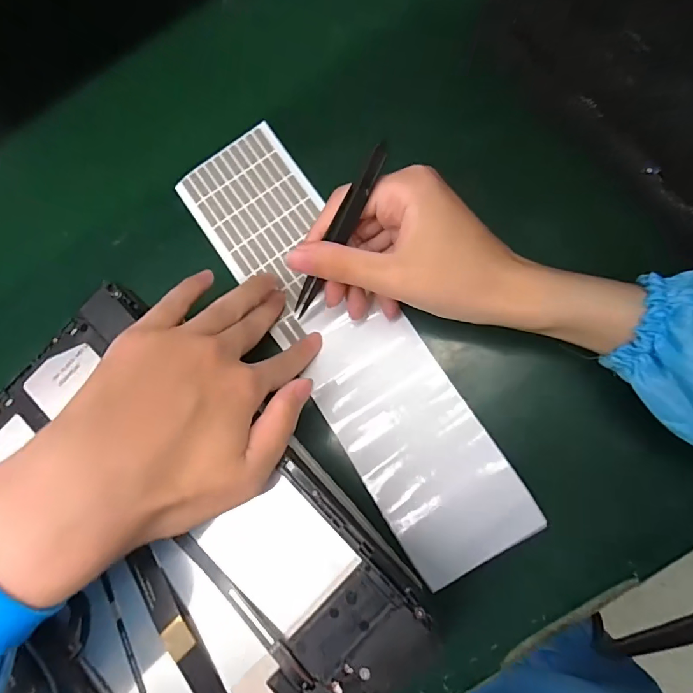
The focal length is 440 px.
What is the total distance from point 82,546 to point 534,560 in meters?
0.238

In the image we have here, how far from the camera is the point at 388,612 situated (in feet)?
0.661

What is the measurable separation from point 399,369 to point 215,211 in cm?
17.3

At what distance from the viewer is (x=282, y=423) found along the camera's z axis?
0.705ft

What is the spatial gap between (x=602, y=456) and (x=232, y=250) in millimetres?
270

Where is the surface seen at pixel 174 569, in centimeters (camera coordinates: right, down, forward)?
(-8.9, 11.6, 22.8)

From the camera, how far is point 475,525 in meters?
0.265

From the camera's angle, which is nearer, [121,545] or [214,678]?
[121,545]

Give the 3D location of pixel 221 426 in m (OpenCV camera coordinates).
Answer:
(-0.056, 0.036, 0.197)

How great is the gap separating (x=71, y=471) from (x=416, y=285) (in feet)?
0.574

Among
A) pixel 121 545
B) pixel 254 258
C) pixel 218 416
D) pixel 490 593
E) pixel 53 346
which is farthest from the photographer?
pixel 254 258

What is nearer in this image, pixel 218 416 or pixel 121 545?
pixel 121 545

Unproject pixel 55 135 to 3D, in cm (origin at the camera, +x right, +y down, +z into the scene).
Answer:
(-23.8, -17.2, 35.9)

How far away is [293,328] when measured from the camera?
295 millimetres

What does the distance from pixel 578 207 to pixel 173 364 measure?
10.67 inches

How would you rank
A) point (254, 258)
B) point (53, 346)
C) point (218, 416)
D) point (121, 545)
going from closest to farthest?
point (121, 545) < point (218, 416) < point (53, 346) < point (254, 258)

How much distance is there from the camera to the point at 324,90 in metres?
0.345

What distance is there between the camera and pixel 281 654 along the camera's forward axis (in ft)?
0.671

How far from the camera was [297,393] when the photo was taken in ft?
0.748

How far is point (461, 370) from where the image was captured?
302 millimetres

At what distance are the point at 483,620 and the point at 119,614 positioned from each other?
20.1 cm

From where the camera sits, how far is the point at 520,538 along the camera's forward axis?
262 mm

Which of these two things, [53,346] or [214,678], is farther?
[53,346]
